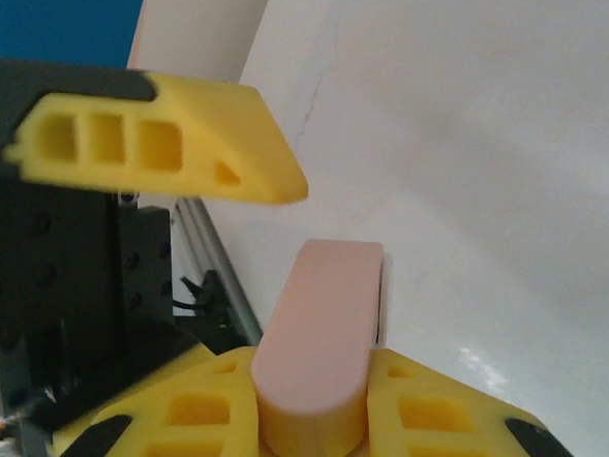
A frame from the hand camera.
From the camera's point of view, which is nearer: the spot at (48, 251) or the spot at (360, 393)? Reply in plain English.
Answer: The spot at (360, 393).
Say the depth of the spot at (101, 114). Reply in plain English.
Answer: About 8.7 cm.
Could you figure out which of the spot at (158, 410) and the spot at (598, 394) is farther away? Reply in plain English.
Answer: That would be the spot at (598, 394).
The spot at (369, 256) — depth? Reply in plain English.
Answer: 10.5 cm, roughly.
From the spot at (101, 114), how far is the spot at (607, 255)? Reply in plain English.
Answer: They're about 19.7 cm apart.
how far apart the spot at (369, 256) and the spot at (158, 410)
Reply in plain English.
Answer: Around 6.0 cm.
